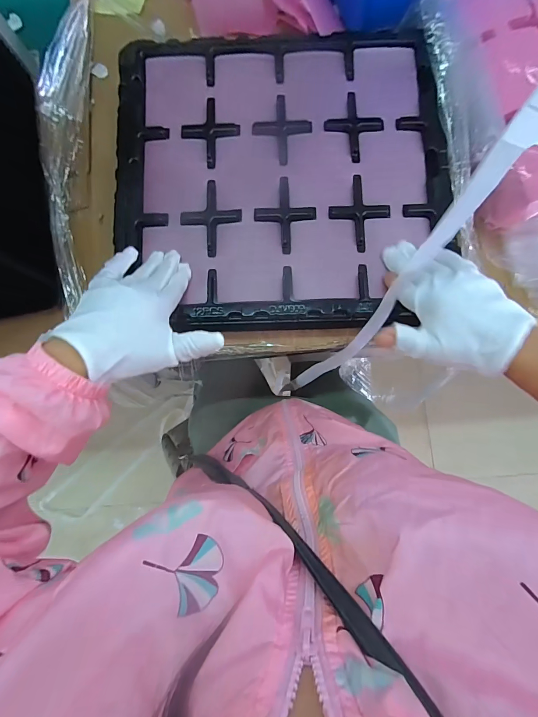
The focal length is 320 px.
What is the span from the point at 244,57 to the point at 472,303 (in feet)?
1.271

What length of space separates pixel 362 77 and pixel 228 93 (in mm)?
159

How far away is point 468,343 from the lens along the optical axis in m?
0.274

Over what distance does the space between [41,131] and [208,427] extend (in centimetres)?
46.0

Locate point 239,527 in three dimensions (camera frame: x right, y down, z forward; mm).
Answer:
(-20, 116, 223)

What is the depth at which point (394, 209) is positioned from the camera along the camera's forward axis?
0.359 m

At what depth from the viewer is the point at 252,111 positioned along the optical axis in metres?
0.376

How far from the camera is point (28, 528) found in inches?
10.56

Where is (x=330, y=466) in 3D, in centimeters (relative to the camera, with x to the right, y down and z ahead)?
(5.5, 9.8, 29.4)

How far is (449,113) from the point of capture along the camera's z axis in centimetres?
34.6

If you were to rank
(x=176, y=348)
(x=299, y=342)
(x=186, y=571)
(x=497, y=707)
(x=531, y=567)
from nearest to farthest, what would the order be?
1. (x=497, y=707)
2. (x=531, y=567)
3. (x=186, y=571)
4. (x=176, y=348)
5. (x=299, y=342)

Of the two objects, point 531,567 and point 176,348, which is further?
point 176,348

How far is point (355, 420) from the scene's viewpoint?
0.536 meters

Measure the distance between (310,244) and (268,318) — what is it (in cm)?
9.6

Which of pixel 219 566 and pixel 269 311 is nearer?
pixel 219 566

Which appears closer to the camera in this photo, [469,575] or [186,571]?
[469,575]

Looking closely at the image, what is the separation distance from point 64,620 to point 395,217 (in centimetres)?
42.4

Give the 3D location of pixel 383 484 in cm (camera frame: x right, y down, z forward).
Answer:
(8.2, 9.1, 23.4)

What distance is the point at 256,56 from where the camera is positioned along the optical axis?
1.269 ft

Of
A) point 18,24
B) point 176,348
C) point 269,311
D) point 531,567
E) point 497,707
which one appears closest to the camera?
point 497,707

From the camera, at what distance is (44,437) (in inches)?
9.42

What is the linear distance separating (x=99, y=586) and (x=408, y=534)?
7.00 inches

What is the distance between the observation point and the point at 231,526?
0.222 m
